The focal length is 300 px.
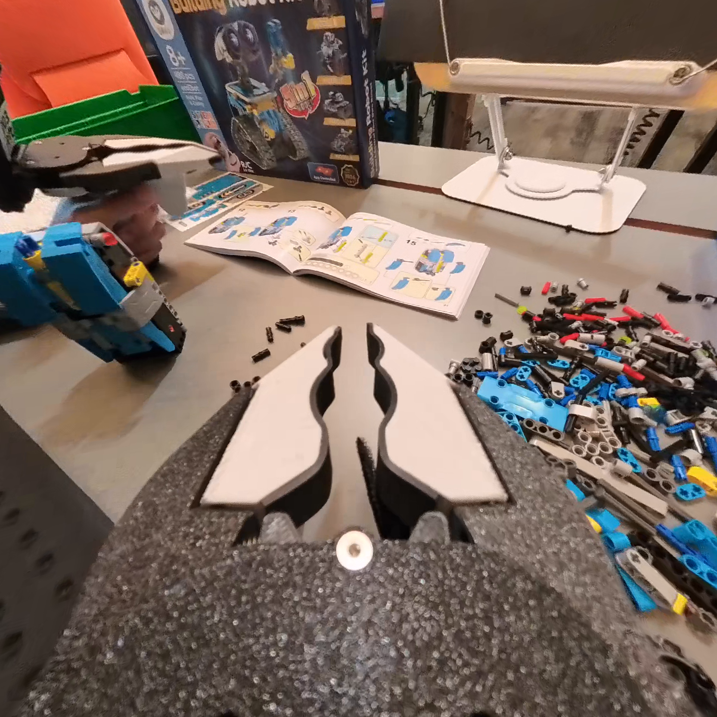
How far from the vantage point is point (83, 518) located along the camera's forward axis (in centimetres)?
17.9

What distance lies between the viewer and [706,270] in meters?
0.290

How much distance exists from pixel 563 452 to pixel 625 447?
0.043m

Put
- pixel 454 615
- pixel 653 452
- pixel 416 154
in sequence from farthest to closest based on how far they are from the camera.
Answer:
pixel 416 154 → pixel 653 452 → pixel 454 615

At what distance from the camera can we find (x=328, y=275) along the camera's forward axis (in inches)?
12.31

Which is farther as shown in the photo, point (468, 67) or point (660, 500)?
point (468, 67)

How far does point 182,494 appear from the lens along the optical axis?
0.211ft

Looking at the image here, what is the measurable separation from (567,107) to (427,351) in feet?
12.501

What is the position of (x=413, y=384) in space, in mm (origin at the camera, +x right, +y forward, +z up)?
(18, 96, -8)

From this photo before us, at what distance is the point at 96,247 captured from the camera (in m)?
0.199

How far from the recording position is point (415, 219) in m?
0.395

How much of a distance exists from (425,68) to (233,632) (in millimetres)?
493

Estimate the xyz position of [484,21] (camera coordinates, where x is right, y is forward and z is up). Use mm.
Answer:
(124, 297, 332)

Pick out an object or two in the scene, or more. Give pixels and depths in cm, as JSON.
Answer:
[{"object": "part-built blue model", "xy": [89, 295], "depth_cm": 19.4}]

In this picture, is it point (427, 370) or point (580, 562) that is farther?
point (427, 370)

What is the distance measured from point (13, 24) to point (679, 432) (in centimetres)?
96.8

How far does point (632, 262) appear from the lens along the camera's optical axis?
1.003 feet

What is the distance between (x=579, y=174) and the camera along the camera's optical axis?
42.3 cm
